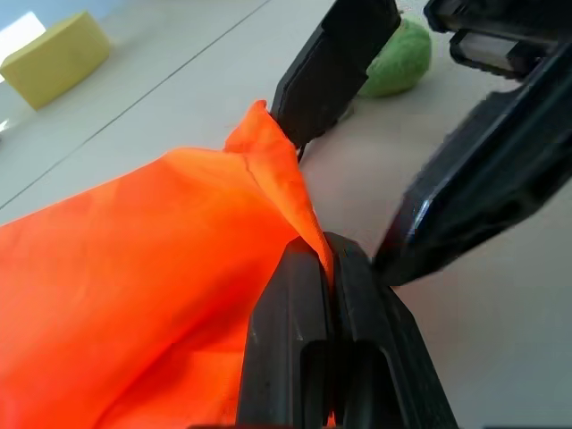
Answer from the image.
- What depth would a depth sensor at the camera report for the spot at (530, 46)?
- 8.9 centimetres.
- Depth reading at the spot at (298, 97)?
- 13.2 centimetres.
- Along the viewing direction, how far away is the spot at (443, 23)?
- 11.1 centimetres.
